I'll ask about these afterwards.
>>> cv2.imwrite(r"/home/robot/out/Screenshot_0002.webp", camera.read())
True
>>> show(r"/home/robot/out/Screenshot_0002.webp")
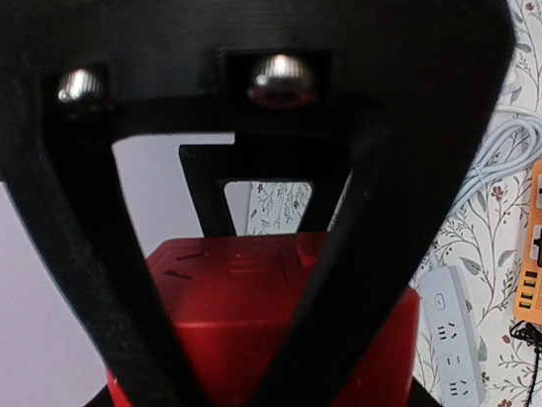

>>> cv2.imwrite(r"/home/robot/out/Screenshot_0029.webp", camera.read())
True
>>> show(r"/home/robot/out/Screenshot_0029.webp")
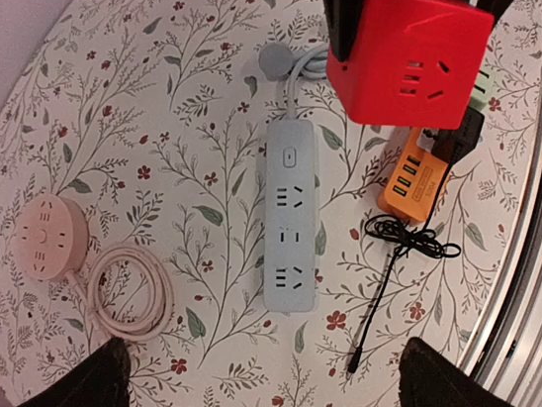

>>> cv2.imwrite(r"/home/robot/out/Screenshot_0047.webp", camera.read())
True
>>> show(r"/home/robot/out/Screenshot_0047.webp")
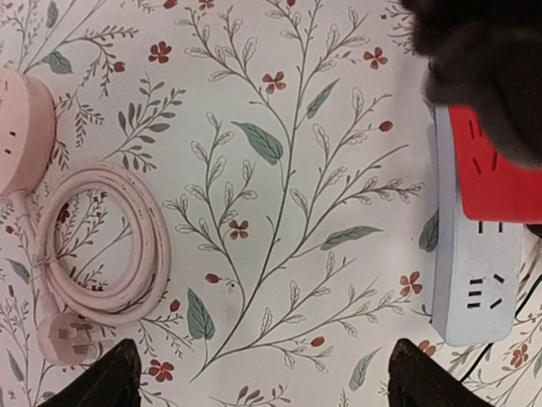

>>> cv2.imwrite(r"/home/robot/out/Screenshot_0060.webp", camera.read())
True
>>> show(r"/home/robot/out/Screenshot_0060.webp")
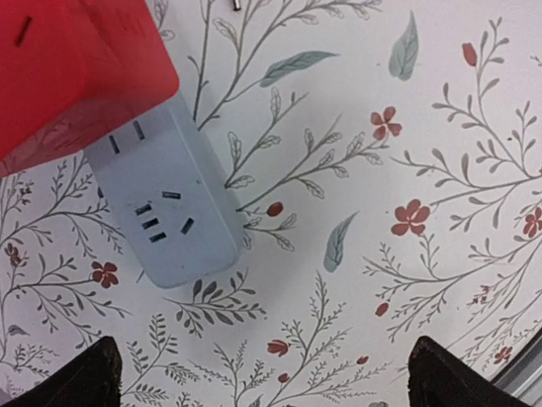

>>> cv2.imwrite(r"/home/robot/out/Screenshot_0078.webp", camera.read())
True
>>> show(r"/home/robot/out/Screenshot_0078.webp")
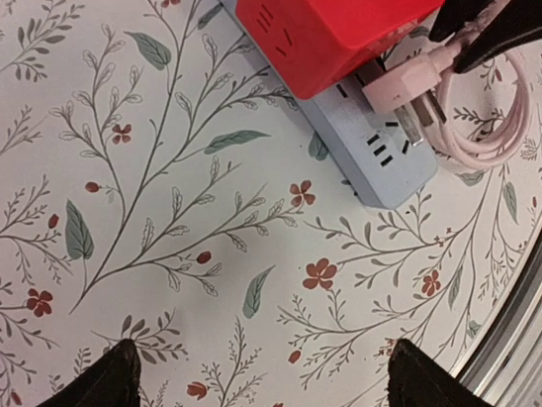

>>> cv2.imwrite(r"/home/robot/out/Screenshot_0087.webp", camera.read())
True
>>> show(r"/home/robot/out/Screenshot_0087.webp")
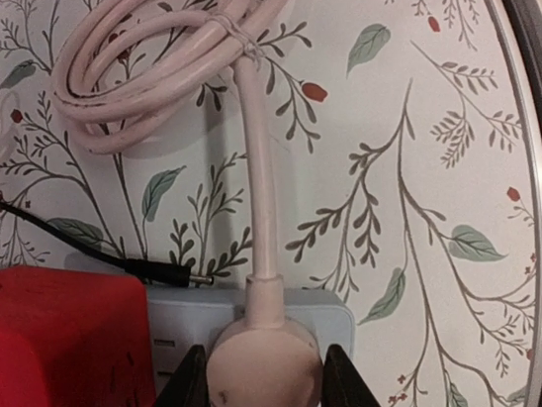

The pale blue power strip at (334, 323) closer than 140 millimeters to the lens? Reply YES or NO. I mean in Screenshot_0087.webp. YES.
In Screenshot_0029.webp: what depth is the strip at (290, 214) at 291 millimeters.
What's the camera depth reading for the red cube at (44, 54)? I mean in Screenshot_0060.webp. 57 millimeters.
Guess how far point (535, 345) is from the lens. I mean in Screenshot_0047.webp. 166 millimeters.
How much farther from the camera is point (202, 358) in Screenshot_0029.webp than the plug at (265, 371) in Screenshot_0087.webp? 218 millimeters.
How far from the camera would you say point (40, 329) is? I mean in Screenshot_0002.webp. 500 millimeters.
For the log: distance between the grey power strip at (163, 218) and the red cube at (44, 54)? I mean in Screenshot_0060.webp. 81 millimeters.
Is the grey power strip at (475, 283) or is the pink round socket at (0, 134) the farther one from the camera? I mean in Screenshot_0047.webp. The pink round socket.
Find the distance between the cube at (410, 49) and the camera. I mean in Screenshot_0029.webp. 117 millimeters.
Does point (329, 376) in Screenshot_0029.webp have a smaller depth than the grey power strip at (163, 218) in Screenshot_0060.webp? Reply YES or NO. NO.
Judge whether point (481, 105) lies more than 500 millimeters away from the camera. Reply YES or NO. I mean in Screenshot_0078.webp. NO.
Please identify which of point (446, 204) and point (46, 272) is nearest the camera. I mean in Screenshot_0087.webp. Point (46, 272).
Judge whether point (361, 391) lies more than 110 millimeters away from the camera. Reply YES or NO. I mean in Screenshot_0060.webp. YES.
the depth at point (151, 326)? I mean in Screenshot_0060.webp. 179 millimeters.
